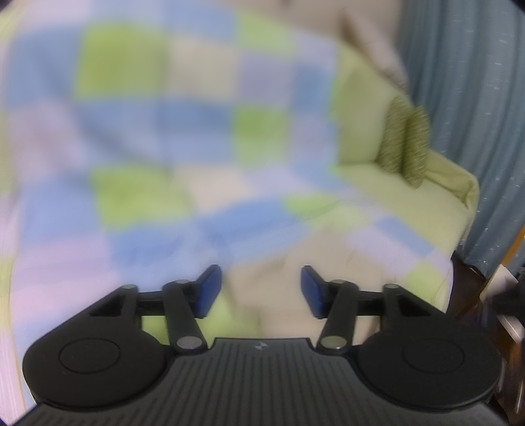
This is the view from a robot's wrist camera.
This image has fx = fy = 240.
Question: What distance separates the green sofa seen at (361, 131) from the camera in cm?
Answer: 87.5 centimetres.

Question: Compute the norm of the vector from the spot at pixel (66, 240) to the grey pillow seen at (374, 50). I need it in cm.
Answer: 129.0 centimetres.

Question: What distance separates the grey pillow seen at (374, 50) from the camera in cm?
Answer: 88.3 centimetres.

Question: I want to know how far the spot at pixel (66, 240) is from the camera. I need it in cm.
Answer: 27.5 centimetres.

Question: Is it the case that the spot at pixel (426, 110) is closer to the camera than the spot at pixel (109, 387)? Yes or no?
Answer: No.

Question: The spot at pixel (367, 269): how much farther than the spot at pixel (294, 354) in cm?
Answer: 31.2 centimetres.

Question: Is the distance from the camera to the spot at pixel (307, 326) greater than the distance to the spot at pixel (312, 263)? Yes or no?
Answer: No.

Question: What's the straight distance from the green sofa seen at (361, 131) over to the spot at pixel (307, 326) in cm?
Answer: 82.9 centimetres.

